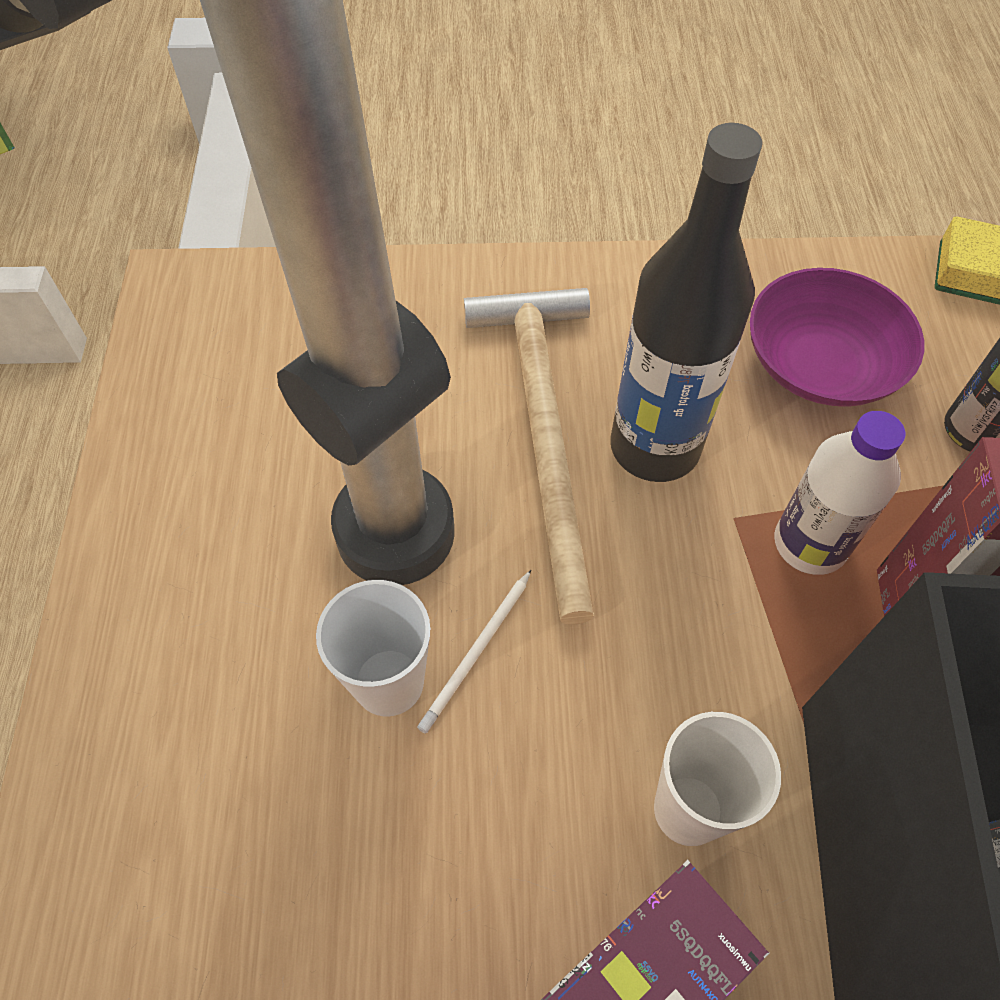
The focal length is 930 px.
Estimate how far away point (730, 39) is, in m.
2.33
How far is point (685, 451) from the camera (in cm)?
72.2
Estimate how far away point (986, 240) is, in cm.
84.8
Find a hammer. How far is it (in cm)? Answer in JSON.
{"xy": [546, 428], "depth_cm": 75.2}
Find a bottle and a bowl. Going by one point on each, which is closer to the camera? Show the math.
Bottle: at (688, 319), depth ≈ 59.2 cm
Bowl: at (835, 336), depth ≈ 82.8 cm
Depths: 59.2 < 82.8
Closer: bottle
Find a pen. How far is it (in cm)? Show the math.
Position in the image: (473, 654)
Edges: (421, 731), (530, 570)
Apparent size = √((530 - 421)² + (731 - 570)²) = 194 px
Real size ≈ 14.5 cm
Distance = focal length × real size / apparent size = 930 × 14.5 / 194 = 69.5 cm
